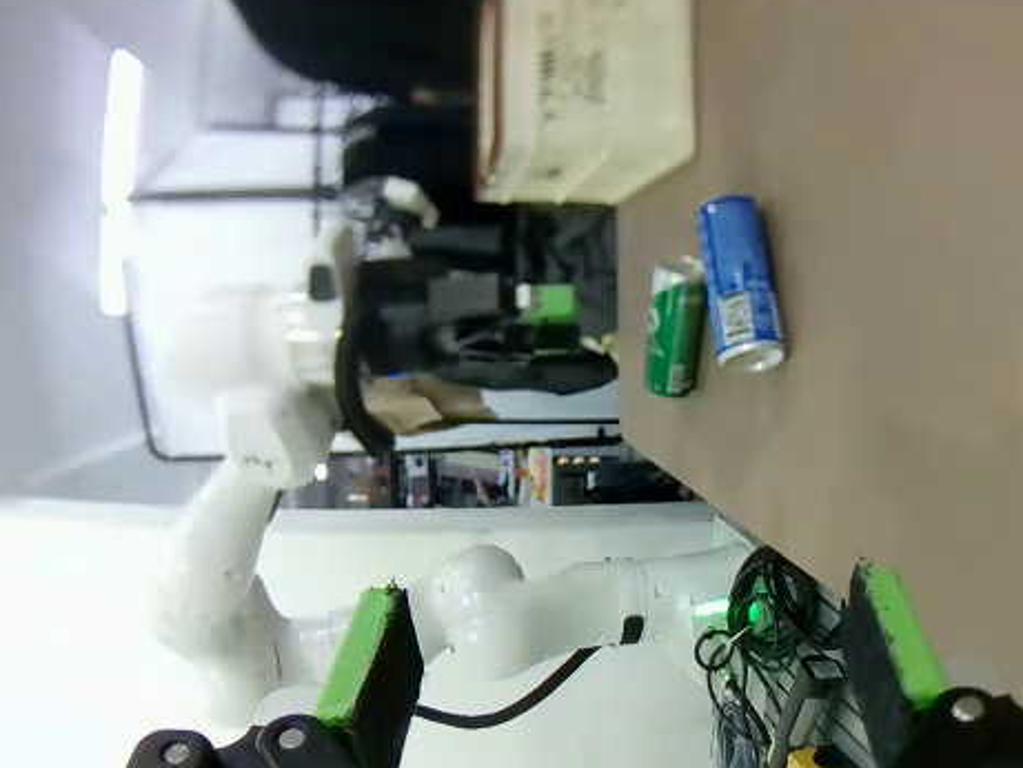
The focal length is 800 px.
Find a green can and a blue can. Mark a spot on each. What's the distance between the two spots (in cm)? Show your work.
Green can: at (677, 283), depth ≈ 76.1 cm
Blue can: at (746, 327), depth ≈ 57.5 cm
Offset in the image plane ≈ 5.7 cm
Depth offset = 76.1 - 57.5 = 18.6 cm
Distance = sqrt(offset in the image plane^2 + depth offset^2) = sqrt(5.7^2 + 18.6^2) = 19.5 cm
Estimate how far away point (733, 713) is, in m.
0.955
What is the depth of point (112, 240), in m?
2.286
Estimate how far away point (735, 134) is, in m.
0.692
